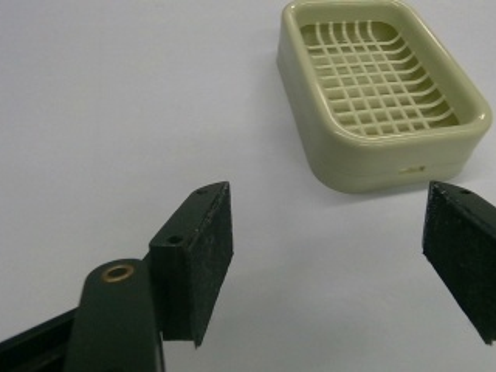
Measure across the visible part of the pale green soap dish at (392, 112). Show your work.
Real span ≈ 9.1 cm
Edges: (290, 102), (463, 75)
Span in the image = √((463 − 290)² + (102 − 75)²) = 175 px
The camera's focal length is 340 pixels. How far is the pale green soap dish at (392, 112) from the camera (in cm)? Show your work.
Distance = focal length × real span ÷ span in the image = 340 × 9.1 ÷ 175 = 17.7 cm
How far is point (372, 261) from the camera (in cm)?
14.6
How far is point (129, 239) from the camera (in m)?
0.14
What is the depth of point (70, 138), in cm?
17.0
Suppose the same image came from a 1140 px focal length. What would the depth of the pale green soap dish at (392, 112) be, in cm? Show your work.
Distance = focal length × real span ÷ span in the image = 1140 × 9.1 ÷ 175 = 59.3 cm
